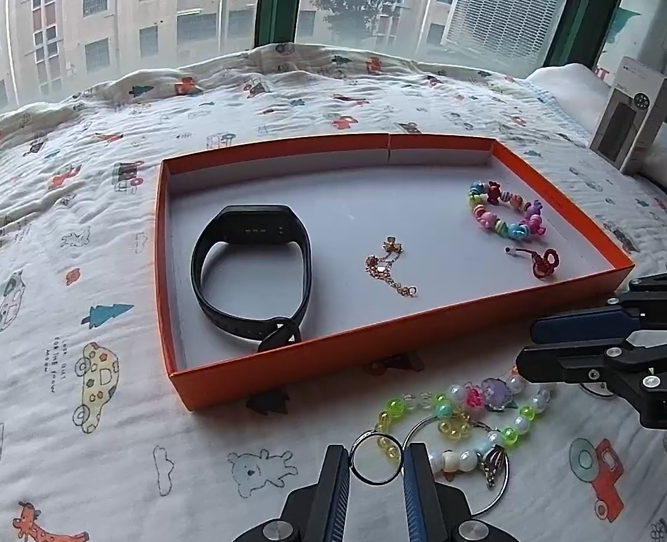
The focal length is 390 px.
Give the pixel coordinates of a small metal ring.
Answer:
(374,467)

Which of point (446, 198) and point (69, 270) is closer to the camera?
point (69, 270)

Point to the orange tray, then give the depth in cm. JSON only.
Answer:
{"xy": [276, 366], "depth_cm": 15.2}

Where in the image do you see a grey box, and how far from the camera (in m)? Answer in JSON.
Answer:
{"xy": [633, 114], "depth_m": 0.399}

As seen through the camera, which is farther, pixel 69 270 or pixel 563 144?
pixel 563 144

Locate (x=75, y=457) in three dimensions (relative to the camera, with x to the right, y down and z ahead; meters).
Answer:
(-0.119, 0.074, 0.131)

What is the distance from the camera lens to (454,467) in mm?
138

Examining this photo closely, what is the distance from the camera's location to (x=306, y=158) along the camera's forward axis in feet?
0.992

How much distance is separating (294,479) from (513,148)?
0.429 meters

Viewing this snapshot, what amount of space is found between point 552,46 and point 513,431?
34.15 inches

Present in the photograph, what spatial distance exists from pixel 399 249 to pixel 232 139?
209 mm

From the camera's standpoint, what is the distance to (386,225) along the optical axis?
0.261m

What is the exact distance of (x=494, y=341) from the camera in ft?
0.637

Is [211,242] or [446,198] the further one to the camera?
[446,198]

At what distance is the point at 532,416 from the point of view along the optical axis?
6.22 inches

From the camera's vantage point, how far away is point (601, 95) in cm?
54.7

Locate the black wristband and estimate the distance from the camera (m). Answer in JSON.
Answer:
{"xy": [251, 271], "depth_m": 0.218}

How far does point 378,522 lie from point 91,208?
0.295m

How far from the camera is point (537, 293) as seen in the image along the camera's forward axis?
0.189m

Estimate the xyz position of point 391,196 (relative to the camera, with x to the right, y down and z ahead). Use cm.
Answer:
(4.2, -5.7, 28.8)

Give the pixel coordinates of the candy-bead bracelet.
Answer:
(506, 217)

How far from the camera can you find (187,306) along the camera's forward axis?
19.7 cm

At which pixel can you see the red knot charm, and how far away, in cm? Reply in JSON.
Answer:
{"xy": [543, 262], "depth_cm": 23.8}
